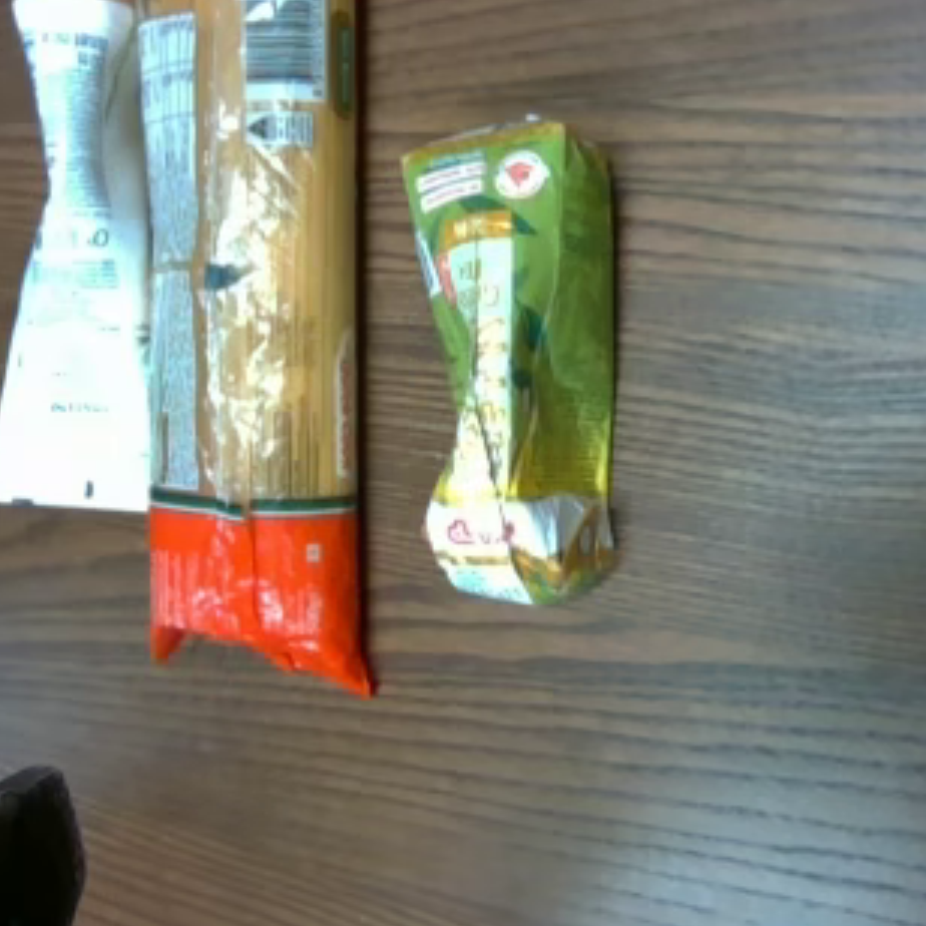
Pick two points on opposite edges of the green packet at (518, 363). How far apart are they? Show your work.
True span ≈ 13.8 cm
Endpoints: (503, 128), (535, 602)
Span in the image = √((535 - 503)² + (602 - 128)²) = 475 px
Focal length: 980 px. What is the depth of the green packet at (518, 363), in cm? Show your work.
Distance = focal length · true span / span in the image = 980 · 13.8 / 475 = 28.5 cm
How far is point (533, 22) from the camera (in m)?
0.31
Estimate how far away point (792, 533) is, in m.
0.29
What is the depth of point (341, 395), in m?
0.33
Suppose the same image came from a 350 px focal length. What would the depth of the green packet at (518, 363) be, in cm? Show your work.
Distance = focal length · true span / span in the image = 350 · 13.8 / 475 = 10.2 cm
